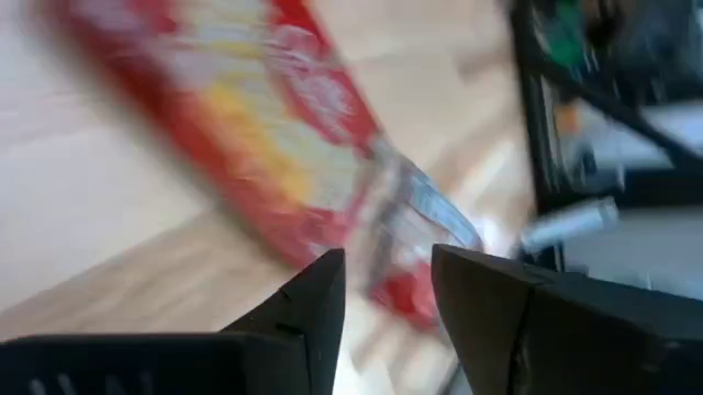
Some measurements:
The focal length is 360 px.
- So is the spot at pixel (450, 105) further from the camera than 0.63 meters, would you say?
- No
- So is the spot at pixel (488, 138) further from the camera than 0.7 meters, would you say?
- No
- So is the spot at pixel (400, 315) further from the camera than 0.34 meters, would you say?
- No
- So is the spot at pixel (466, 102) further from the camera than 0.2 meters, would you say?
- Yes
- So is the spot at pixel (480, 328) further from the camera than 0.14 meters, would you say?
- No
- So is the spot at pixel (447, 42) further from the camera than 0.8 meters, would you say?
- No
